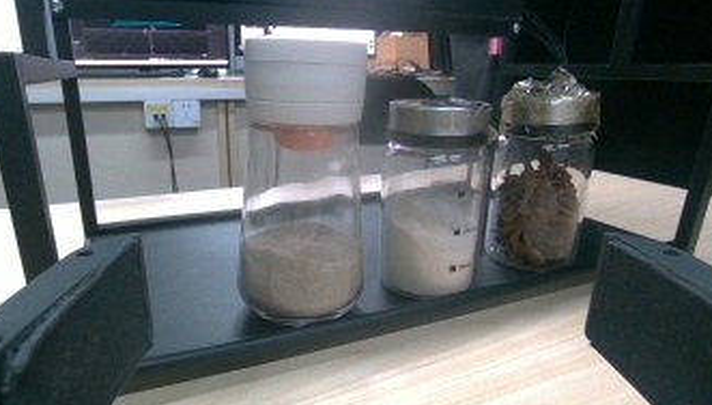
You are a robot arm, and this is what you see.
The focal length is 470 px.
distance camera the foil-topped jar 33.5 centimetres.
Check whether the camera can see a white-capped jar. Yes.
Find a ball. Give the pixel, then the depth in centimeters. I don't see the ball anywhere in the frame.
